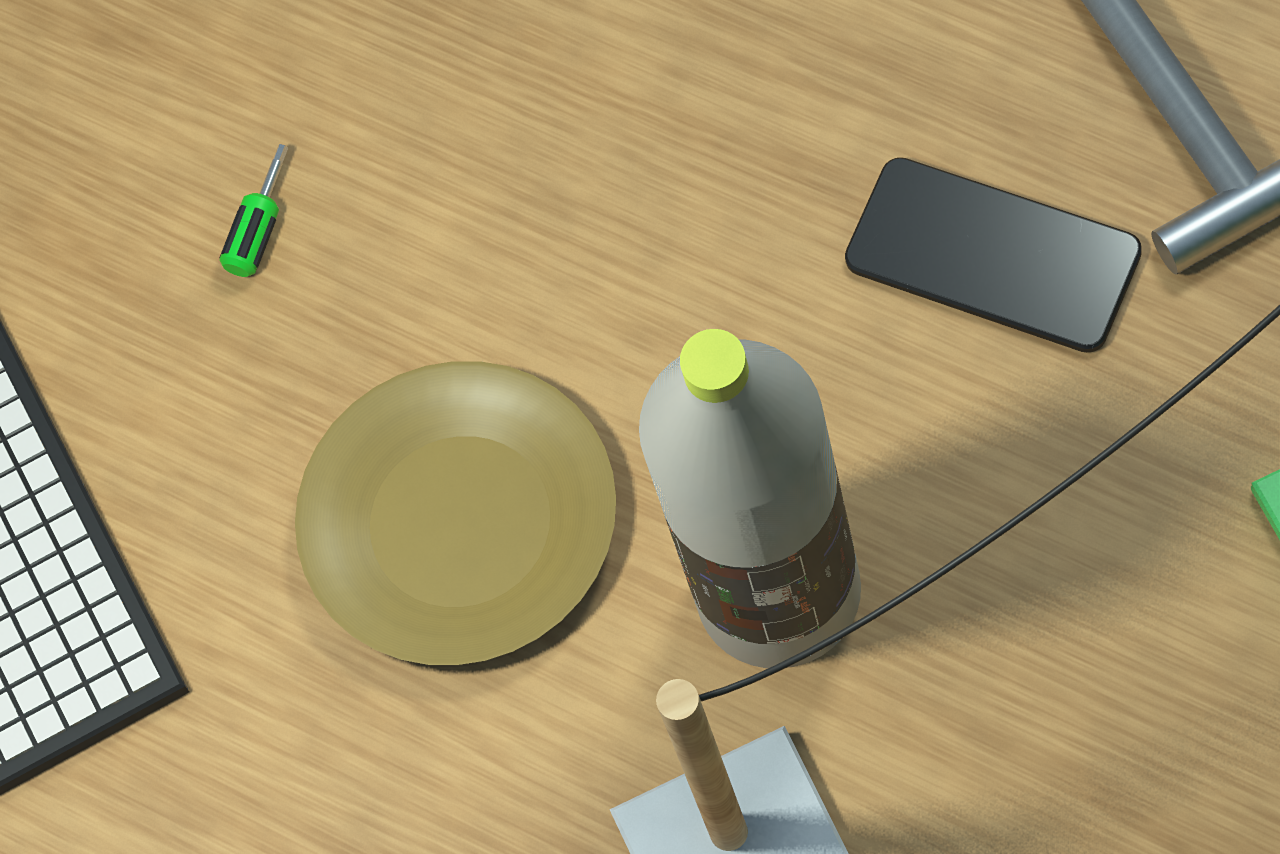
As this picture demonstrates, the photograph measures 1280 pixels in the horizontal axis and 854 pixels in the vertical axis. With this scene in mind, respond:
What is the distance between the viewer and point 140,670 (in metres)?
2.035

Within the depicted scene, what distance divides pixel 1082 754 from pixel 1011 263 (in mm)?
277

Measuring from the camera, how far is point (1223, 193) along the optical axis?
6.731ft

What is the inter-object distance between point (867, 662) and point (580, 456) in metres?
0.192

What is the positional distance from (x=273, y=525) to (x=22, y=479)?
0.142 metres

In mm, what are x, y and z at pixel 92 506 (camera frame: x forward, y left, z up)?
(2079, 298, -43)

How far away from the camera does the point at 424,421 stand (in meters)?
2.077

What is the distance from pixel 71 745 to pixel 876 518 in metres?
0.444

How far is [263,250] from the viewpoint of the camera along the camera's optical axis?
2125mm

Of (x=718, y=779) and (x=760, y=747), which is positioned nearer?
(x=718, y=779)

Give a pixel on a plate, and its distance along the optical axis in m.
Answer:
[455, 513], 2.059 m

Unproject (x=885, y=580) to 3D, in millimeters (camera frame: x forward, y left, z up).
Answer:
(2017, -130, -81)

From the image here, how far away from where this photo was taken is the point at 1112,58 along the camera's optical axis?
211.6 cm

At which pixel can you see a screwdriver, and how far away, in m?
(253, 225), 2.121 m

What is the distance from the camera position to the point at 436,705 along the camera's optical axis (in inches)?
79.67

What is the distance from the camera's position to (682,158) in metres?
2.127

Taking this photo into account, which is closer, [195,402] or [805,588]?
[805,588]

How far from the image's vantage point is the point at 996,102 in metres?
2.115

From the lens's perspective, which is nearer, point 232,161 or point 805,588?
point 805,588
